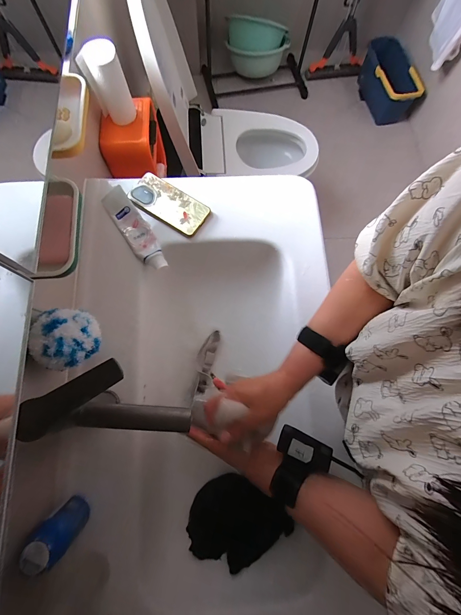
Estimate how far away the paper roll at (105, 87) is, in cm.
60.4
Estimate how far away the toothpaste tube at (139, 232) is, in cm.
53.4
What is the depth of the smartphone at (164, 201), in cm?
55.8
